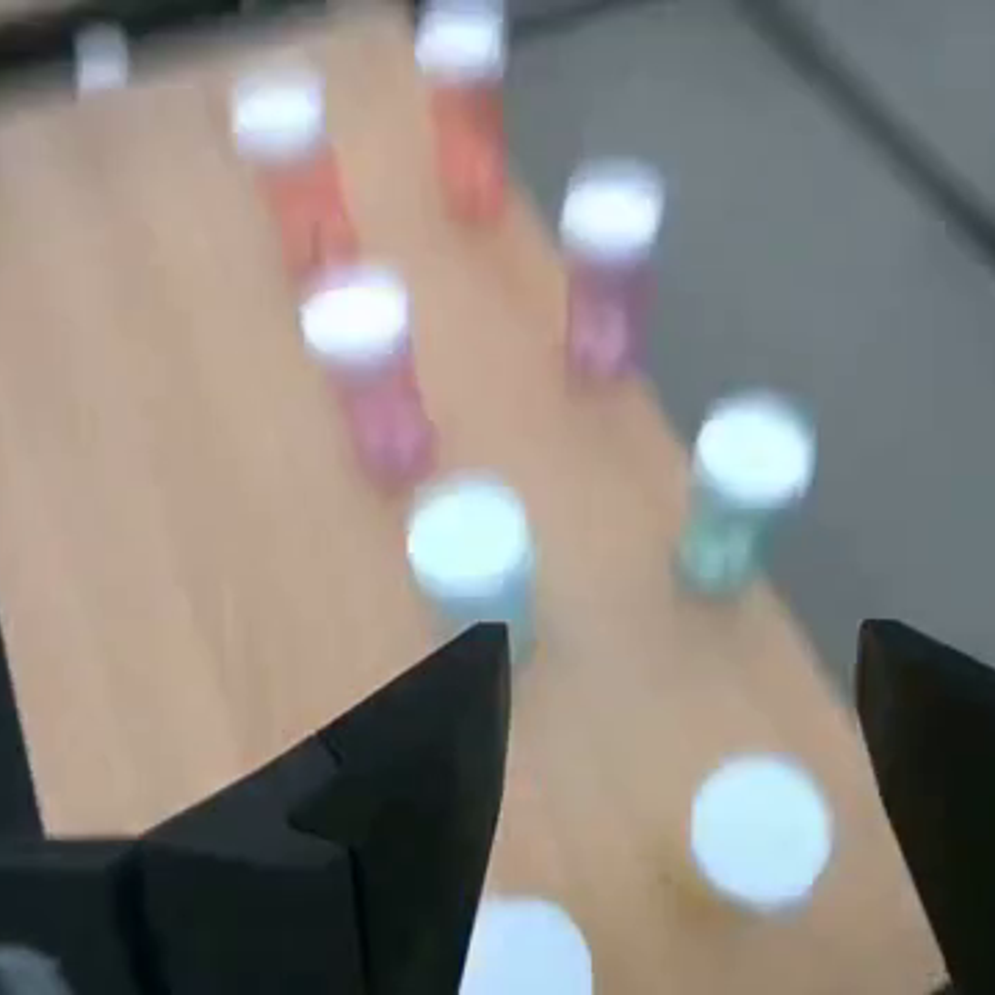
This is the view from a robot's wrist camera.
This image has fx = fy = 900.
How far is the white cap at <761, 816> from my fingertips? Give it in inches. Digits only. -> 3.0
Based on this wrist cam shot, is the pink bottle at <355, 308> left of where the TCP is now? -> yes
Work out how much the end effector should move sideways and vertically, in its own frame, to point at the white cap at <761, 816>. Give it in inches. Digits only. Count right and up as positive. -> 0.8, -2.3
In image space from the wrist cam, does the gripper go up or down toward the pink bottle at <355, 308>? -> up
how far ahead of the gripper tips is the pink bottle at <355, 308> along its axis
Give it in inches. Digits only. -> 4.9
